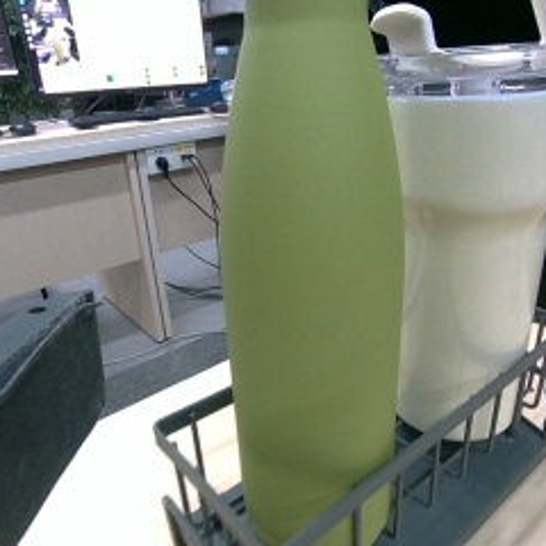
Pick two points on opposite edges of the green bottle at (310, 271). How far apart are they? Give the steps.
True size ~ 6.1 cm
Edge pixels: (224, 271), (401, 271)
Size in the image = 401 - 224 = 177 px
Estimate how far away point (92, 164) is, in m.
1.450
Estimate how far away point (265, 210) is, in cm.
15.2
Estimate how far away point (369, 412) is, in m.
0.185
